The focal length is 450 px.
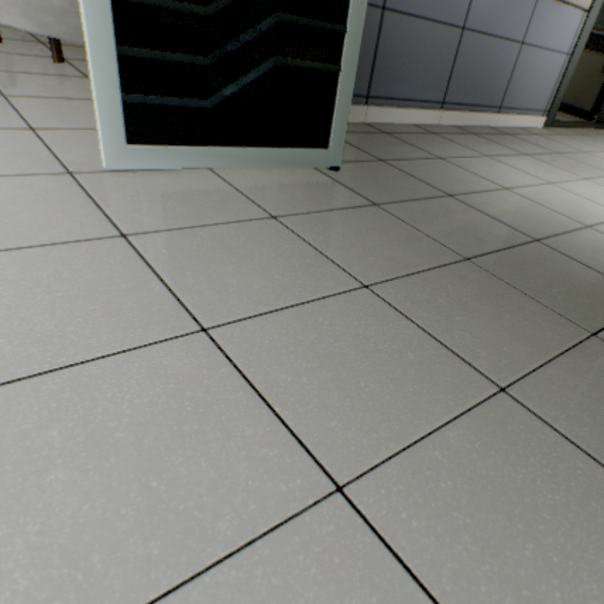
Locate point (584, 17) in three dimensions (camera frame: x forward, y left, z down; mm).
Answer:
(4120, -2598, -2572)

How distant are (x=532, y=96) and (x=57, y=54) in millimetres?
3858

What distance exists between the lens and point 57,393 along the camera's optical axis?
86 centimetres

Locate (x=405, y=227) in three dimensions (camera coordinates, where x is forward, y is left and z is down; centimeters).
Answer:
(176, -41, -28)

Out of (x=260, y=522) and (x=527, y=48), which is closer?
(x=260, y=522)

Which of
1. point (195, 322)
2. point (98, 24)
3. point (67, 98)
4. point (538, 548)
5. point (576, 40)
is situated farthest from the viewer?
point (576, 40)

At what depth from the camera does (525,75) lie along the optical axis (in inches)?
160

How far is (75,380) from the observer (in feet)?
2.92

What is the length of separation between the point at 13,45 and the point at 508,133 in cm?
372

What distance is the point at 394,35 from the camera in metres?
3.09

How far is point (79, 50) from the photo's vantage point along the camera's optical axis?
367 cm

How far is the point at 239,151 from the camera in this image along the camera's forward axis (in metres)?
1.97

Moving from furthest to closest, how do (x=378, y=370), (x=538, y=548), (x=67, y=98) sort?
(x=67, y=98) > (x=378, y=370) > (x=538, y=548)

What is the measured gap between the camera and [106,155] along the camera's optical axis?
1.75 meters

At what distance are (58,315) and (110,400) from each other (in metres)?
0.30

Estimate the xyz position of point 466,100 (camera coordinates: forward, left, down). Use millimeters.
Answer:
(3786, -1379, -1641)

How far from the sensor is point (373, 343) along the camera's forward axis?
1094mm

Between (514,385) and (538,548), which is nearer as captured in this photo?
(538,548)

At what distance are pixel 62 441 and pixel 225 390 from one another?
28 centimetres

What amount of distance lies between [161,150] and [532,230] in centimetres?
156

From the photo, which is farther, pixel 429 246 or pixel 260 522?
pixel 429 246

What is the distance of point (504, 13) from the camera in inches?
139

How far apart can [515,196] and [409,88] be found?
1457 millimetres
